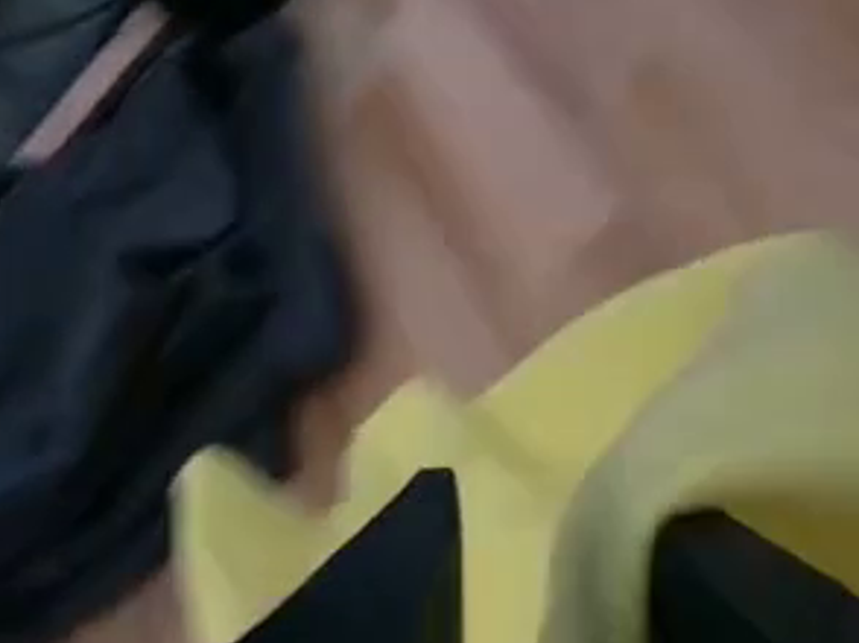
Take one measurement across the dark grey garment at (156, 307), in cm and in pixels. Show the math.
Real size ~ 30.7 cm
Edge pixels: (87, 617), (216, 44)
Apparent size = sqrt((216 - 87)**2 + (617 - 44)**2) = 587 px
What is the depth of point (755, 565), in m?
0.076
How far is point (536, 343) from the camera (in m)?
0.331
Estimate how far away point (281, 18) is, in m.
0.551
